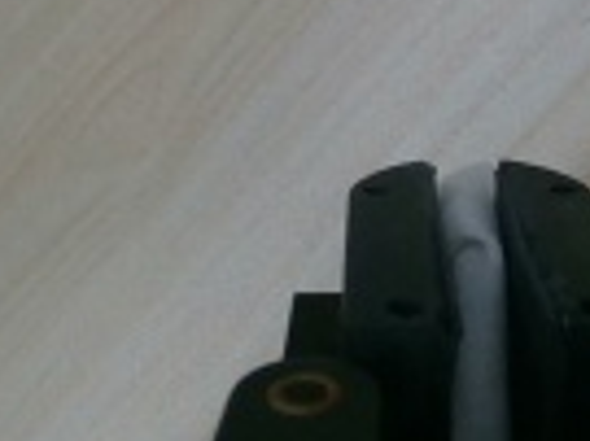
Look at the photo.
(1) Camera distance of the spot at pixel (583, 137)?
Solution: Approx. 18.6cm
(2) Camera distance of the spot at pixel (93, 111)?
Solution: Approx. 21.4cm
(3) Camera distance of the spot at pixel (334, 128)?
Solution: Approx. 20.0cm
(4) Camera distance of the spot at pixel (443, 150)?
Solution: Approx. 19.4cm
